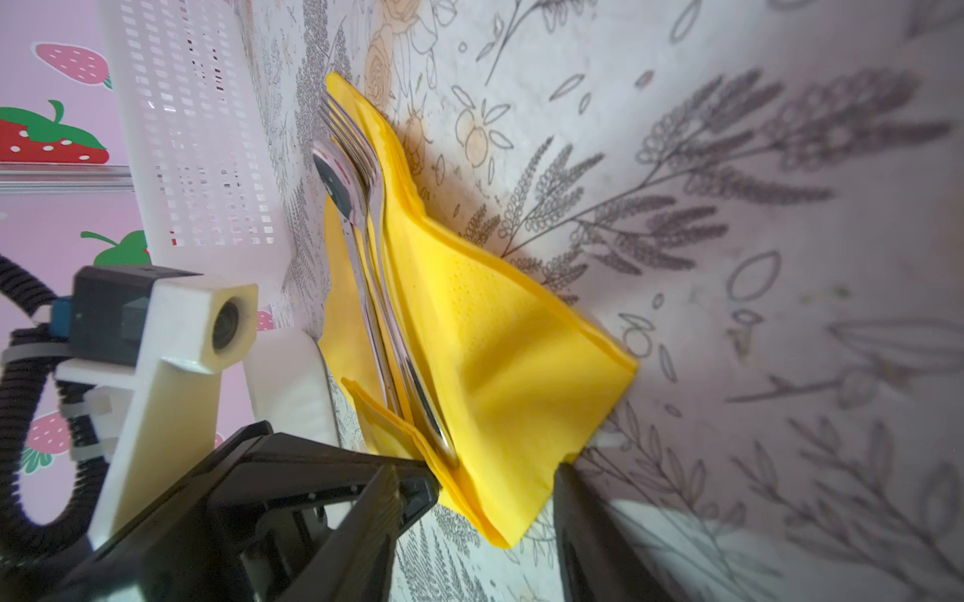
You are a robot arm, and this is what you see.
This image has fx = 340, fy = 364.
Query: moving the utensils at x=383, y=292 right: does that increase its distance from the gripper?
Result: No.
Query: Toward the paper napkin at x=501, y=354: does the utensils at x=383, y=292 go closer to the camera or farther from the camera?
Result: Closer.
